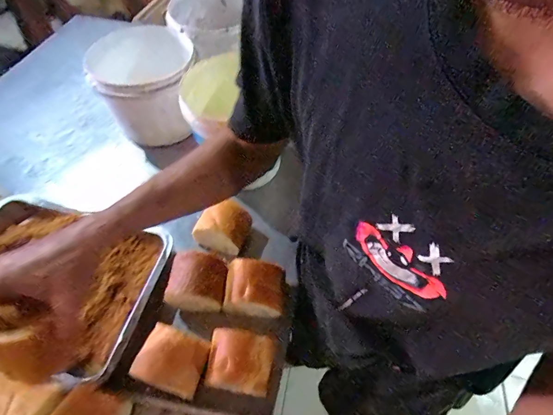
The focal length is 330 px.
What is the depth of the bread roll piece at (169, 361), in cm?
45.1
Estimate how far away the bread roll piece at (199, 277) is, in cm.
51.4
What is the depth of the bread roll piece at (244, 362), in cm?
45.7
